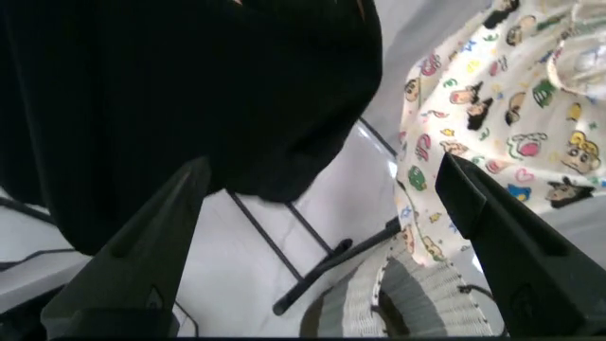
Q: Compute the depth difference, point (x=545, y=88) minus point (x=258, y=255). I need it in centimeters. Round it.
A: -64 cm
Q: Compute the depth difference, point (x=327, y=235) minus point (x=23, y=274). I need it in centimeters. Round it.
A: 61 cm
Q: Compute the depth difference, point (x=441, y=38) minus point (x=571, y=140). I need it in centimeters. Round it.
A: 83 cm
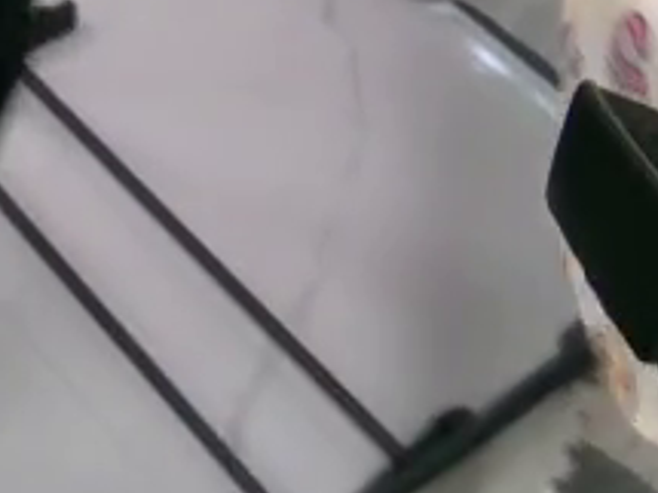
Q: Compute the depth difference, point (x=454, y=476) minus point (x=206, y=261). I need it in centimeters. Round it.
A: -24 cm
